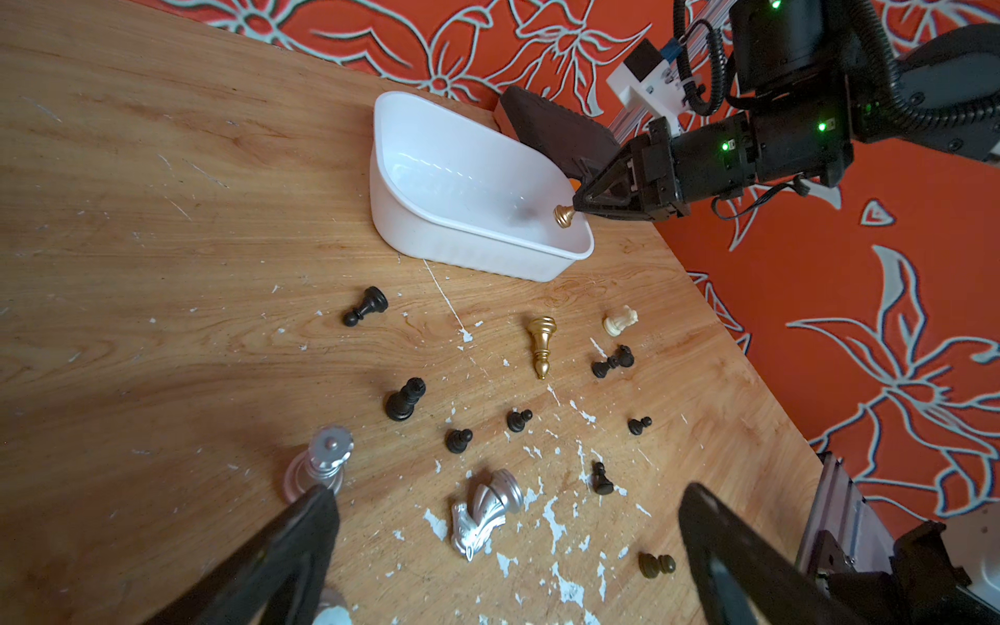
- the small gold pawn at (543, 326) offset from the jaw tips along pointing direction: 24cm
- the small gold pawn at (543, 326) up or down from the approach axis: down
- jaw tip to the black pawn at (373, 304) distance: 21cm
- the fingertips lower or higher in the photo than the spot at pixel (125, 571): higher
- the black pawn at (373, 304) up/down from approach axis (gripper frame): down: 4cm
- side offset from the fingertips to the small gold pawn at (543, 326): right: 4cm
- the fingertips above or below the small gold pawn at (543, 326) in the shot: below
